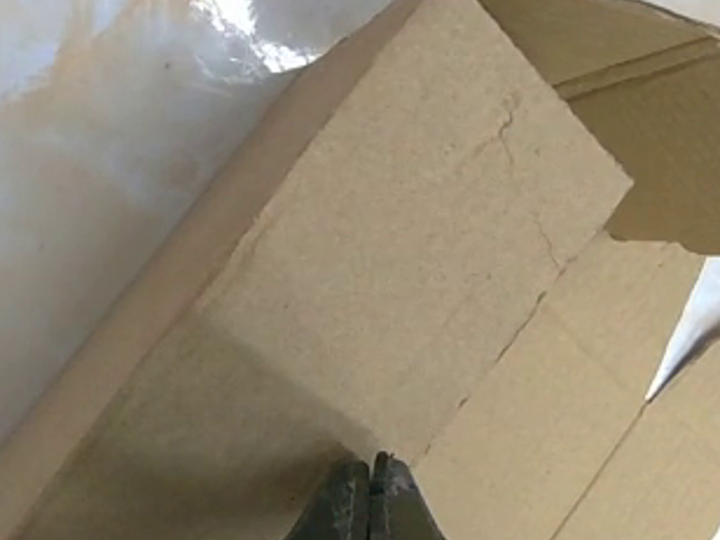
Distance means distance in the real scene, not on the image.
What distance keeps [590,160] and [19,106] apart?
0.413 feet

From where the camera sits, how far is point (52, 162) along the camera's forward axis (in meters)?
0.210

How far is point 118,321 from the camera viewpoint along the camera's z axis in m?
0.192

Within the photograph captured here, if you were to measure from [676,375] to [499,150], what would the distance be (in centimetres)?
15.3

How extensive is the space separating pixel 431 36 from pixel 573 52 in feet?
0.124

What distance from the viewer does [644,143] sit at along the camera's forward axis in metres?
0.194

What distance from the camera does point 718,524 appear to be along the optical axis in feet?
0.938

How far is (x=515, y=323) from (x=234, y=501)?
0.183 ft

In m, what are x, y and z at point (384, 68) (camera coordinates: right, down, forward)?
(0.004, -0.030, 0.144)

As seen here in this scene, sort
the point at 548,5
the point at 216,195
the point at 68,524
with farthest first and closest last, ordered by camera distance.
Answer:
1. the point at 216,195
2. the point at 548,5
3. the point at 68,524

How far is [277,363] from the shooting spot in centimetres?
14.1

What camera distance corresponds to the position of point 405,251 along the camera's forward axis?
0.148 meters

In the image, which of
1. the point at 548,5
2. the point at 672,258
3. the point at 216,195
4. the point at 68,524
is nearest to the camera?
the point at 68,524

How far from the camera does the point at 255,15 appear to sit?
0.225 m

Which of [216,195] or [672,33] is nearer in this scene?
[672,33]

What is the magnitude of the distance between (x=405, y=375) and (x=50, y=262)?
0.333 ft

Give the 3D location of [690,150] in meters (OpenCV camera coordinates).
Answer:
(0.067, -0.024, 0.188)

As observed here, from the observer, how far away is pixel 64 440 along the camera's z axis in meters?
0.143

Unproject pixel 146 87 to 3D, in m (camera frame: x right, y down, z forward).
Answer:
(-0.049, -0.042, 0.217)

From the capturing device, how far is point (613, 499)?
27.1 centimetres

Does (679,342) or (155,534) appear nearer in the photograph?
(155,534)

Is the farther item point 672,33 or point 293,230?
point 672,33

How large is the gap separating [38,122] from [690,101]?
0.138 m
